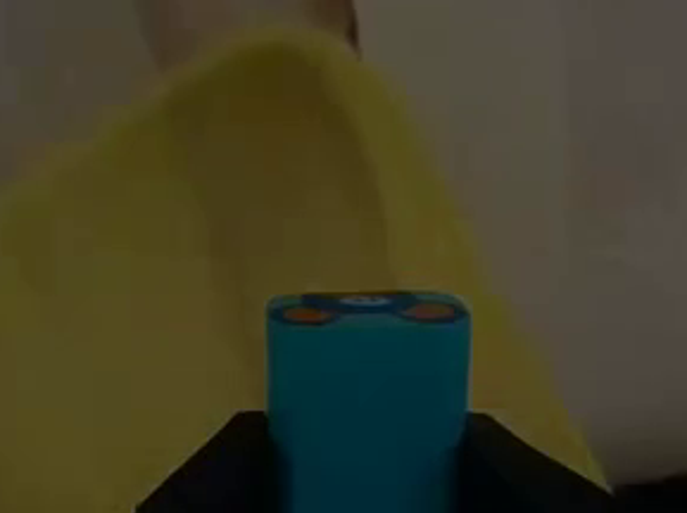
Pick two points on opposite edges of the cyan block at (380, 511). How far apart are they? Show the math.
Physical size ≈ 2.0 cm
Opposite edges: (284, 511), (452, 511)
Size in the image = 452 - 284 = 168 px
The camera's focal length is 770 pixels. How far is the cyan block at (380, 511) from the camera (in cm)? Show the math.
Distance = focal length · physical size / size in the image = 770 · 2.0 / 168 = 9.2 cm
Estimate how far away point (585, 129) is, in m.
0.179
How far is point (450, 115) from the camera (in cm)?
17.6
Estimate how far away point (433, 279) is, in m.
0.194
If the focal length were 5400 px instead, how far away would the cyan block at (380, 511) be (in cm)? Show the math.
Distance = focal length · physical size / size in the image = 5400 · 2.0 / 168 = 64.3 cm
